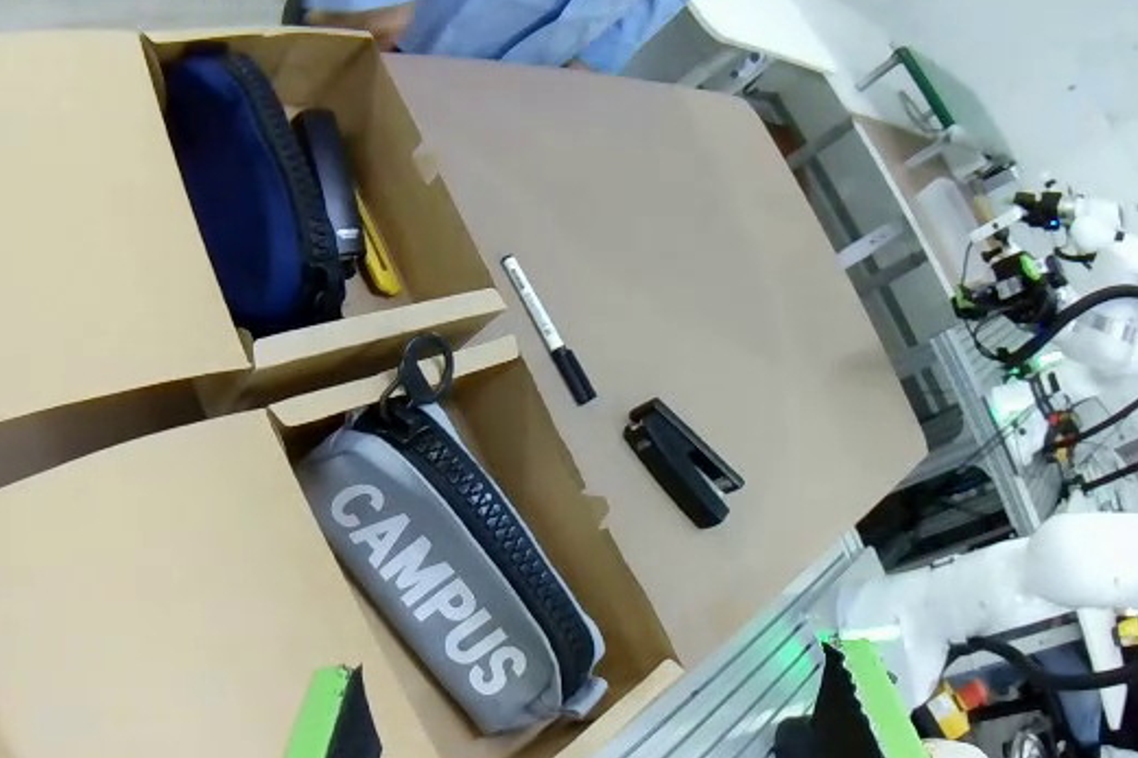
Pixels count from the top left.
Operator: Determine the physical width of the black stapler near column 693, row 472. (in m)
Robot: 0.052
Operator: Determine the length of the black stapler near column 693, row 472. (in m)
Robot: 0.120
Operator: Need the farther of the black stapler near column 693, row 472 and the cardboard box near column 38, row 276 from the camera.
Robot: black stapler
